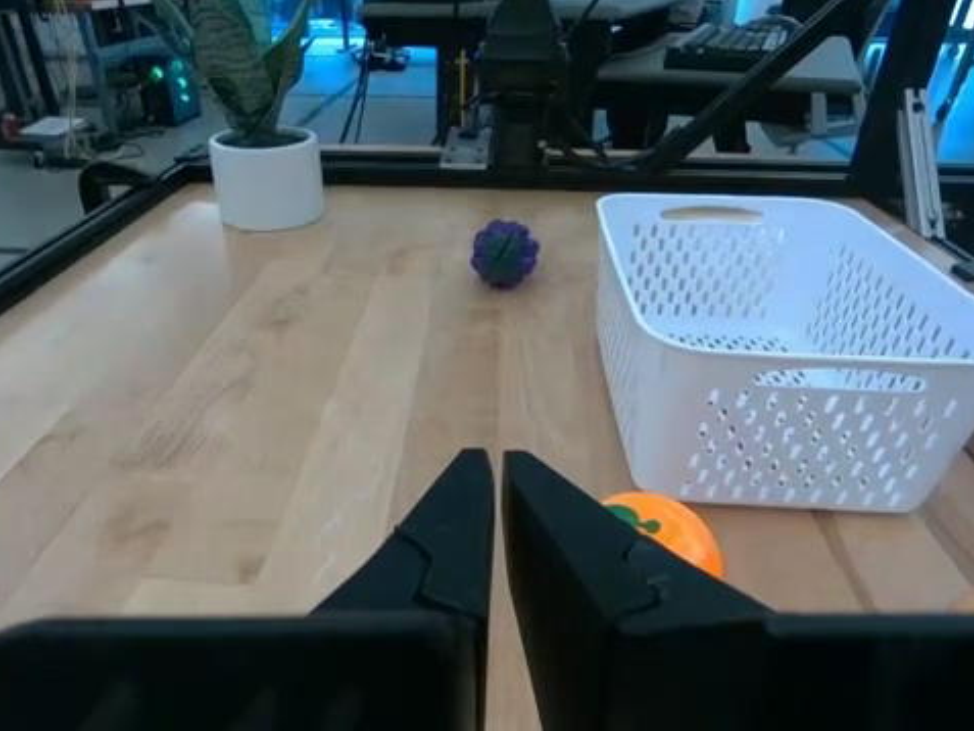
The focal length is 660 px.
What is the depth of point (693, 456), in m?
0.281
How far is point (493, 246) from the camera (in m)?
0.480
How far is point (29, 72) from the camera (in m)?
3.539
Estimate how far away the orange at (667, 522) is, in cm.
21.8
